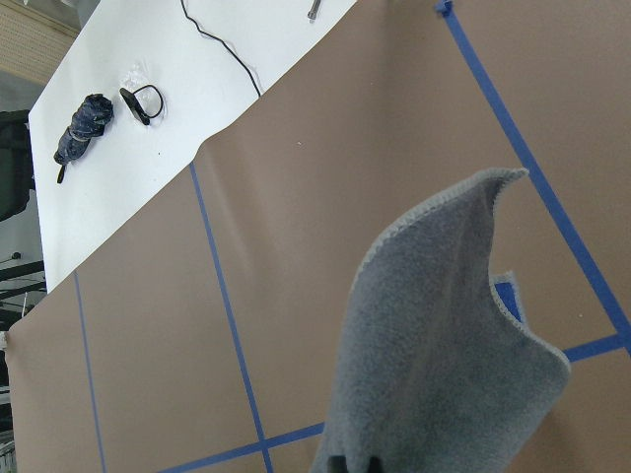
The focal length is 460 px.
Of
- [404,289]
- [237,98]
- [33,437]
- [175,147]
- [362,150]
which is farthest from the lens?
[33,437]

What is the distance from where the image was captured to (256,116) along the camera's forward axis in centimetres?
59.2

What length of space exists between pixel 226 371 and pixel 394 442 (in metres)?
0.452

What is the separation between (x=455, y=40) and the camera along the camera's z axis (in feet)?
1.398

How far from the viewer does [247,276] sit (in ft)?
1.913

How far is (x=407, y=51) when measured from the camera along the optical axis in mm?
458

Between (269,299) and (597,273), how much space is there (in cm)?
34.8

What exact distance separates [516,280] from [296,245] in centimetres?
24.8

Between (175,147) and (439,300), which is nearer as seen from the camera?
(439,300)

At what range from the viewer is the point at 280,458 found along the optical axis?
1.735ft

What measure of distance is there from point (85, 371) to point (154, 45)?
673mm

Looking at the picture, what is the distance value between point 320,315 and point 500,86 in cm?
29.0

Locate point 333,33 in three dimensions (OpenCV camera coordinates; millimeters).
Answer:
(19, -230, 520)

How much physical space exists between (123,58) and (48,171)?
446mm

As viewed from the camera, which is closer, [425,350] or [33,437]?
[425,350]

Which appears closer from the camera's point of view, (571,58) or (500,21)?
(571,58)

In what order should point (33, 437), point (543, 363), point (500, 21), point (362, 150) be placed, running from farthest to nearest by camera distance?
1. point (33, 437)
2. point (362, 150)
3. point (500, 21)
4. point (543, 363)

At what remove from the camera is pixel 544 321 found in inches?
14.27

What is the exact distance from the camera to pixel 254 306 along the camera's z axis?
1.876ft

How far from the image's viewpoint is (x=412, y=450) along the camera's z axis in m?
0.194

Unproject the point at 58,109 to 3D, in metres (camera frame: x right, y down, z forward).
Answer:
(-0.720, -0.350, 1.269)

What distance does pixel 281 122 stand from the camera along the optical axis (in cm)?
56.4

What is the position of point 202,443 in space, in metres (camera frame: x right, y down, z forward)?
(-0.155, 0.283, 0.617)
